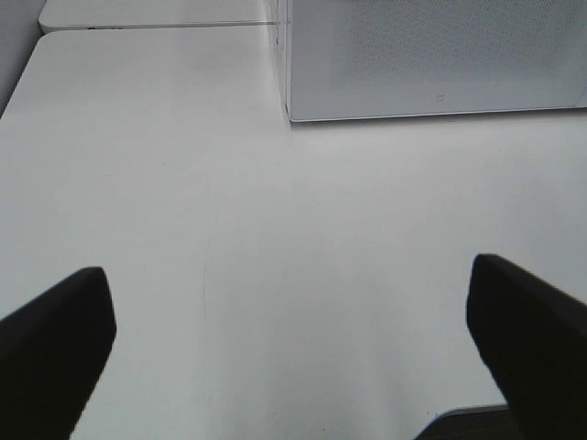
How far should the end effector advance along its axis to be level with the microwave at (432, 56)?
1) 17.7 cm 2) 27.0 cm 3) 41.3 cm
3) 41.3 cm

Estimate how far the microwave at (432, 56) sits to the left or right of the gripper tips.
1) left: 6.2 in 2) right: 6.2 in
2) right: 6.2 in

